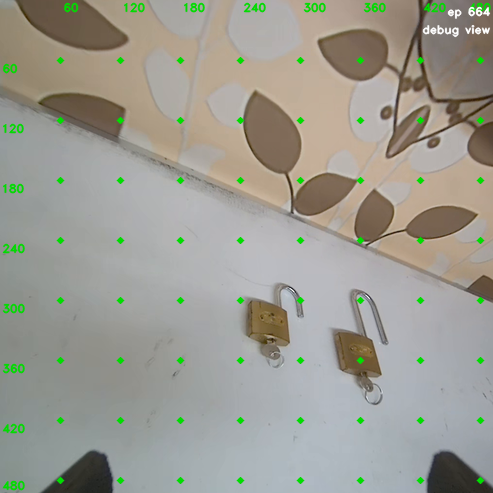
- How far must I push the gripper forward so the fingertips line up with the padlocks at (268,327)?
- Roughly 0.235 metres.
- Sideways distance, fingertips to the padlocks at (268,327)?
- Right by 0.001 metres.
